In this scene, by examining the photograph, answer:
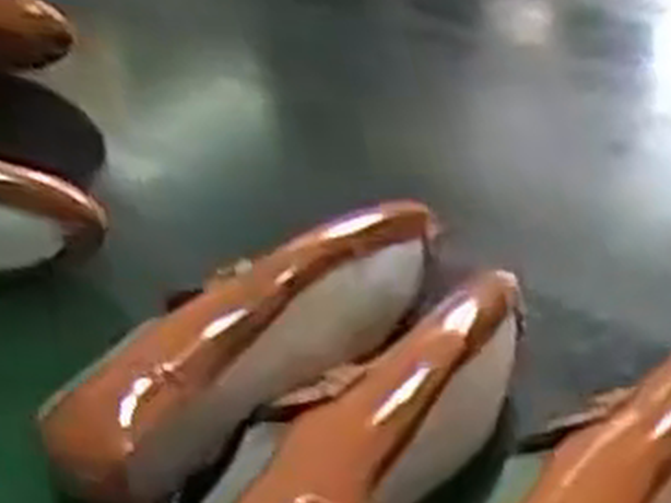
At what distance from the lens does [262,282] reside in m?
0.804

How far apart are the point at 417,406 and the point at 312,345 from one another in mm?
99

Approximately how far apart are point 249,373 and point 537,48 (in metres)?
0.491

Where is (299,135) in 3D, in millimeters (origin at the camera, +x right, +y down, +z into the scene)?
(-27, -88, 1111)

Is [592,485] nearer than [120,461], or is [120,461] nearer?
[592,485]

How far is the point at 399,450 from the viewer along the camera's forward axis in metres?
0.692

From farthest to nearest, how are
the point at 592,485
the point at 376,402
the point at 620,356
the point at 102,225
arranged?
the point at 102,225 > the point at 620,356 > the point at 376,402 > the point at 592,485

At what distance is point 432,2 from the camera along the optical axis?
1195 mm

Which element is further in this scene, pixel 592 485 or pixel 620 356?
pixel 620 356

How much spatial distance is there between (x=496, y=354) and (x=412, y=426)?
0.230 feet

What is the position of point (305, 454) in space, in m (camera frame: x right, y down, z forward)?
(-0.015, 0.097, 0.681)

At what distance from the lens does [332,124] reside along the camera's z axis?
3.533 feet

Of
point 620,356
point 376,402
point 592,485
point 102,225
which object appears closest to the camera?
point 592,485

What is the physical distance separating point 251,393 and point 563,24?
1.698 ft

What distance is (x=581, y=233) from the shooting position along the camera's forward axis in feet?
3.042

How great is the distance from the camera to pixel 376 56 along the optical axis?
3.856 ft

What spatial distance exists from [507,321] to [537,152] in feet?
0.905

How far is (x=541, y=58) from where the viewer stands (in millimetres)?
1137

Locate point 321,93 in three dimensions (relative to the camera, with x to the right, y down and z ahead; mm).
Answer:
(-9, -117, 1074)

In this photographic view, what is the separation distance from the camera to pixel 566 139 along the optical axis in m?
1.018

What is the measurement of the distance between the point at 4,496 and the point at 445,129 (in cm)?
42.3

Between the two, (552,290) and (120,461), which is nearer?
(120,461)

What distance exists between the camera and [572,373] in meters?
0.821
